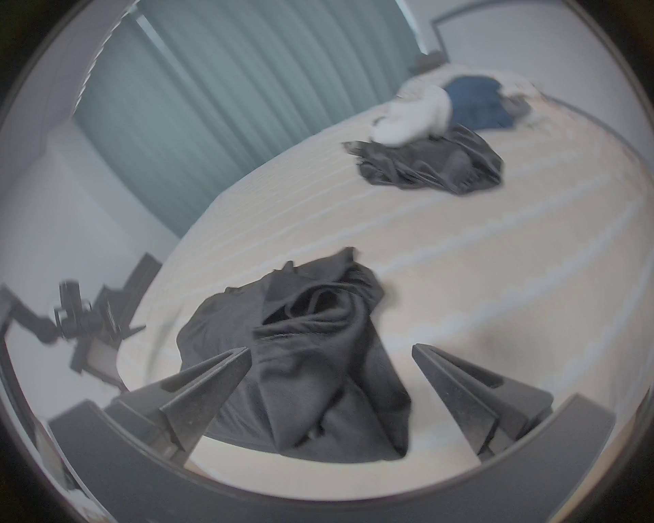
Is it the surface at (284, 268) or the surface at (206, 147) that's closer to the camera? the surface at (284, 268)
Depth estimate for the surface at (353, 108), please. approx. 110 cm
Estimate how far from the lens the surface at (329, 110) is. approx. 111 cm
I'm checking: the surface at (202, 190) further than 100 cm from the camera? yes
